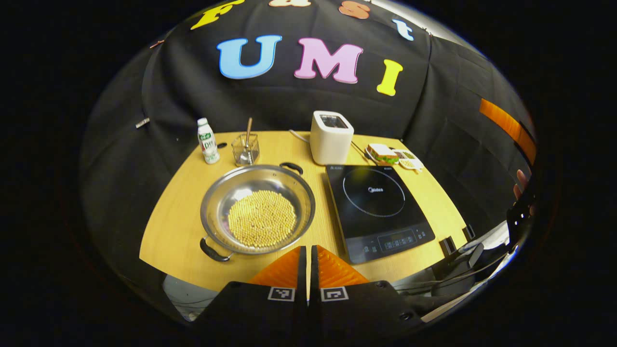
(1) I'd like to know which is nearer the camera: the spot at pixel [362, 100] or the pot at [258, 207].
Solution: pot at [258, 207]
(2) Figure out the depth difference between the spot at pixel [343, 67] and the closer cooktop at [378, 205]
Report lengths in cm.
Solution: 25.3
(3) Using depth, how far is the cooktop at [378, 205] from the pot at [258, 207], in cm?
Solution: 32.4
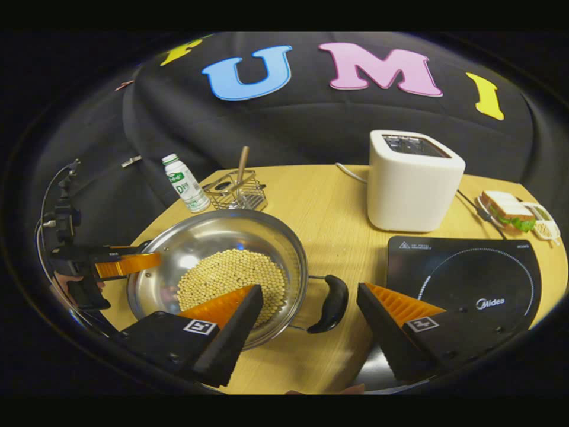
(4) I'd like to know which is nearer the camera: the pot at [206, 237] or the white toaster at [414, 181].
Solution: white toaster
(5) Figure out the depth difference between the spot at pixel [197, 225] and the closer spot at pixel [425, 324]
Report lengths in cm.
Solution: 22.2
(6) Using depth, how far is the pot at [206, 237] from the white toaster at [414, 181], in cm?
Solution: 31.8
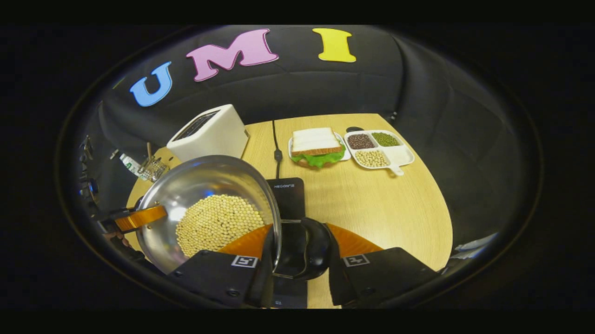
(7) I'd like to know which is nearer the camera: the spot at pixel [334, 167] or the pot at [209, 208].
Solution: pot at [209, 208]
(8) Figure out the depth difference between the spot at pixel [250, 127] and the closer spot at pixel [368, 182]
Report lengths in cm.
Solution: 20.6
(9) Using depth, how far is the pot at [209, 208] from the spot at pixel [334, 167], in cm?
Solution: 25.9
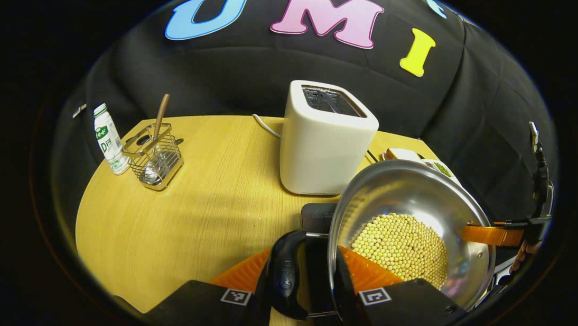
(10) I'd like to know which is nearer the camera: the spot at pixel [230, 236] or the black loop handle at [287, 277].
Solution: black loop handle at [287, 277]
(11) Figure out the depth difference between the desk at [189, 219] and the closer shiny round steel pot at [413, 210]
Report lengths in cm.
Solution: 3.5
(12) Using depth, how far is the desk at [189, 219] from the black loop handle at [287, 277], in cm?
Solution: 22.0
